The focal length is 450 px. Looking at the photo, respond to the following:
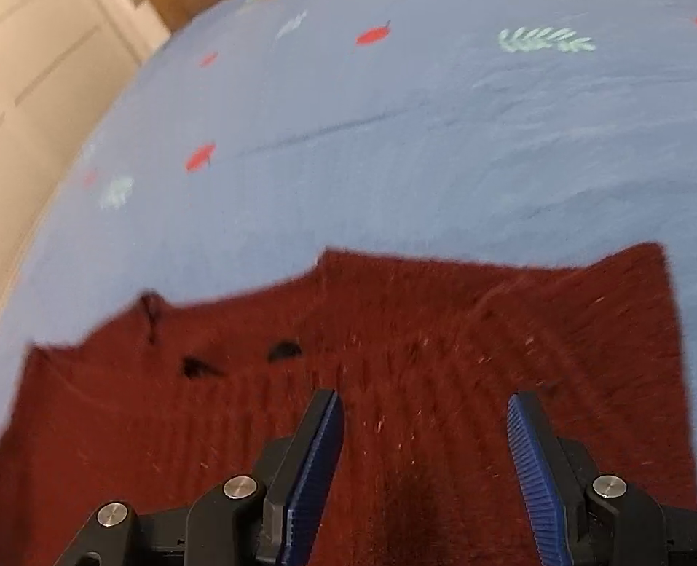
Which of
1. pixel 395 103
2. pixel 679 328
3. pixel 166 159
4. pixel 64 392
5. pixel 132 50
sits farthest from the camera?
pixel 132 50

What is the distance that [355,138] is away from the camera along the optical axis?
362 mm

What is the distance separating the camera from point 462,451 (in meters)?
0.153

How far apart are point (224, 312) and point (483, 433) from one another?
7.54 inches

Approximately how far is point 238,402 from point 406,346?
0.299ft

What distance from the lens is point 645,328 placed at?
0.464 feet

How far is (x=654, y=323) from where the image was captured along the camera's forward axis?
141 mm

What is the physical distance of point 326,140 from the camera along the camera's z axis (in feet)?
1.245

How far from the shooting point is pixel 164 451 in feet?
0.718

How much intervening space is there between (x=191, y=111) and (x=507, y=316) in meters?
0.600

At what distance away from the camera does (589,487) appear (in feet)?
0.228

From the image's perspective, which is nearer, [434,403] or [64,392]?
[434,403]

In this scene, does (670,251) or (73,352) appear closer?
(670,251)

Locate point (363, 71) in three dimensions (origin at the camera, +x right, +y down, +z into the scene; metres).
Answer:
(0.009, -0.222, 0.439)

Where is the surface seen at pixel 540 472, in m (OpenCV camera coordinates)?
(0.037, 0.039, 0.079)

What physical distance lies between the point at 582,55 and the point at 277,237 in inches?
11.46

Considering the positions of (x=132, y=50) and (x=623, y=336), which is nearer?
(x=623, y=336)

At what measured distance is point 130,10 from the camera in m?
1.423

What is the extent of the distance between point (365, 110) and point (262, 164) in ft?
0.350

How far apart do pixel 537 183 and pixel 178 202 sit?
1.154 feet

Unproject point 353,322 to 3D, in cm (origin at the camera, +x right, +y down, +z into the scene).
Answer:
(0.2, 2.0, 22.5)

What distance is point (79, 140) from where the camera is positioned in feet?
4.212

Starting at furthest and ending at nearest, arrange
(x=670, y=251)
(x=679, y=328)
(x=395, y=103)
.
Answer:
1. (x=395, y=103)
2. (x=670, y=251)
3. (x=679, y=328)
